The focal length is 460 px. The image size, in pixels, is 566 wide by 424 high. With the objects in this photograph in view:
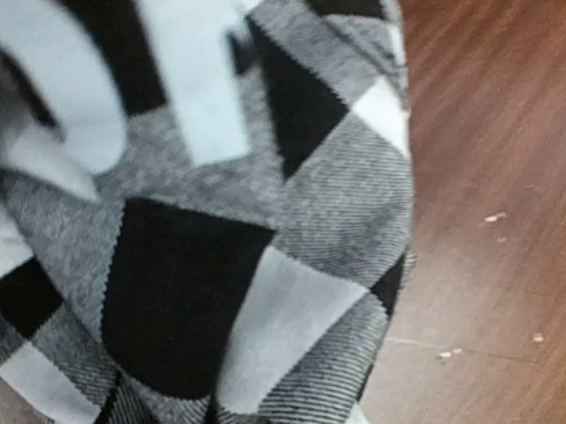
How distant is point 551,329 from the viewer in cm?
14.9

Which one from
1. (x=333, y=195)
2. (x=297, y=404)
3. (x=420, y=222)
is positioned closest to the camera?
(x=297, y=404)

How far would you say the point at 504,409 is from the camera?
0.458 feet

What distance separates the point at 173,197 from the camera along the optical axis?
0.092 metres

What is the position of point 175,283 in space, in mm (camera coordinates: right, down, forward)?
(-22, 14, 89)

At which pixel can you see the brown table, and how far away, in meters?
[542,290], 0.149 meters

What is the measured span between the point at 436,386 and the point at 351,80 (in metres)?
0.098

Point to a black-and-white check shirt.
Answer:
(205,290)

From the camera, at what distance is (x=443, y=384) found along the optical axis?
5.28 inches

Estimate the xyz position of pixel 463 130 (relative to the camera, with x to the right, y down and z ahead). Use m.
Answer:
(0.062, -0.028, 0.146)

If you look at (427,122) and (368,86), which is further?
(427,122)

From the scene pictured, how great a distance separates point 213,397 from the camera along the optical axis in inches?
3.32

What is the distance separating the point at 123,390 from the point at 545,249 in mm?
148

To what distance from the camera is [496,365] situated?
5.52 inches

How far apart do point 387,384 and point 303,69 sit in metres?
0.093

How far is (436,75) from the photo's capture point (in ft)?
0.477

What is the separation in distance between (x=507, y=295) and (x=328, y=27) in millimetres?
107

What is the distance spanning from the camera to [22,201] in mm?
86
